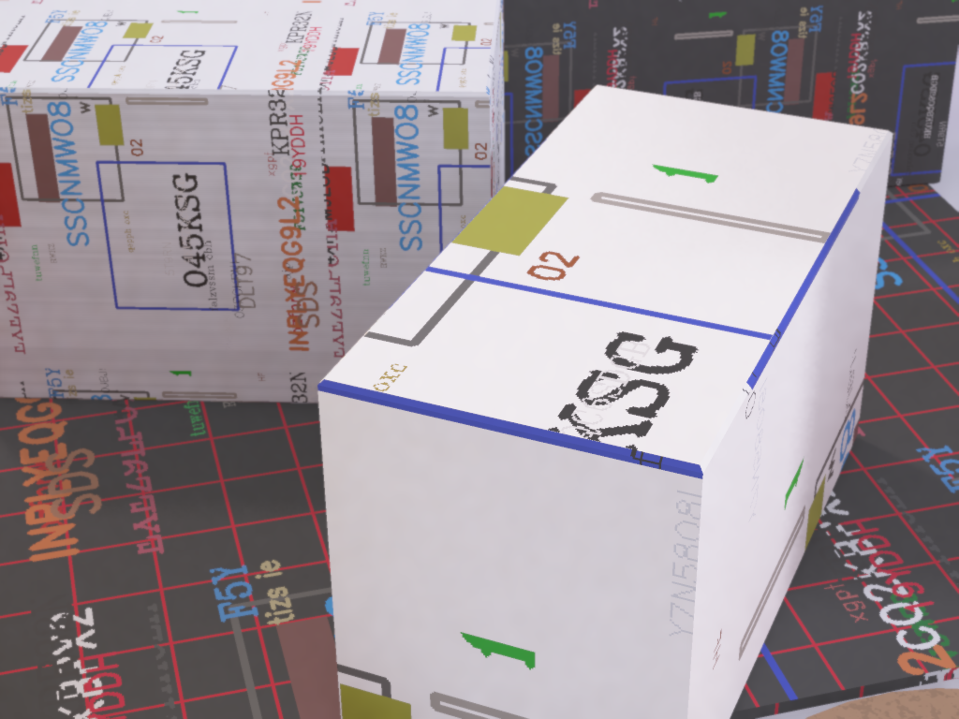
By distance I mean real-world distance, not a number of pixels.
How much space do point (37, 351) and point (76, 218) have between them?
35 mm

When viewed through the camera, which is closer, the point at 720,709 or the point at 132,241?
the point at 720,709

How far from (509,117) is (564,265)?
6.40 inches

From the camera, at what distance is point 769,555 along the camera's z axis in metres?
0.320

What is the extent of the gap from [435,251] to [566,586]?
0.120m

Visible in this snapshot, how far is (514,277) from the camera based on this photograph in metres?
0.305

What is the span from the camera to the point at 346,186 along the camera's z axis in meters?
0.375

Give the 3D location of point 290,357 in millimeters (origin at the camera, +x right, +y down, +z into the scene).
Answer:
(-41, -1, 397)

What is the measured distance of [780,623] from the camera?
0.339m

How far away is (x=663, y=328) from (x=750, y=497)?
3.1cm

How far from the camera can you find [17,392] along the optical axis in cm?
40.6

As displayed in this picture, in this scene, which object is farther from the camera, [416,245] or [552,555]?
[416,245]

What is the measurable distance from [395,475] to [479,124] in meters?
0.108

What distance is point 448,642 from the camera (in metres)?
0.295

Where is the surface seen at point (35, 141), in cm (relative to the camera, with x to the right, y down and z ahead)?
(-9.1, -4.5, 37.3)

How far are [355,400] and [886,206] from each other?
9.68 inches

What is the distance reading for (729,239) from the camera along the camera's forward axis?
315 millimetres

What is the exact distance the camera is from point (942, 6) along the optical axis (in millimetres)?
465

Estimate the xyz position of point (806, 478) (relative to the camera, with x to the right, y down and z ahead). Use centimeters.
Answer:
(6.1, 2.2, 34.1)

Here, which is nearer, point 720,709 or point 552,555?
point 552,555

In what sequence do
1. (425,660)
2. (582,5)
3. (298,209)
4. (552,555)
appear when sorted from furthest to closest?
1. (582,5)
2. (298,209)
3. (425,660)
4. (552,555)

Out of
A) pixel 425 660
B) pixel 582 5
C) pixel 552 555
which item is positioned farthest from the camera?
pixel 582 5

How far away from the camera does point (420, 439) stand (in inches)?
10.85
